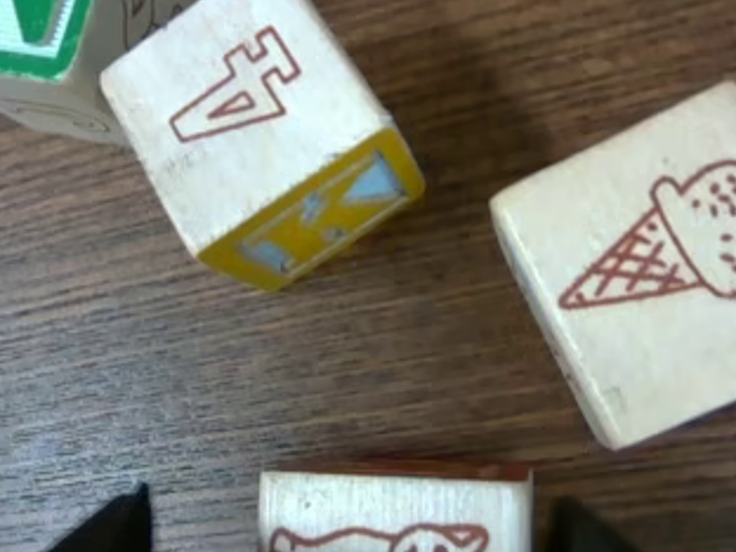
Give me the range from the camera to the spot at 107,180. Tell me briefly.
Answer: Looks like 13.5 centimetres.
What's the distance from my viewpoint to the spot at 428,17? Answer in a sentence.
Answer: It's roughly 12.6 centimetres from the lens.
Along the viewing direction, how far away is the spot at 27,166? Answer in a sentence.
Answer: I'd say 14.0 centimetres.
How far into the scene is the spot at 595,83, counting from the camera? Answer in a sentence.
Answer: It's roughly 11.8 centimetres from the lens.
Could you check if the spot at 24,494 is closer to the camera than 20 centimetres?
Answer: Yes
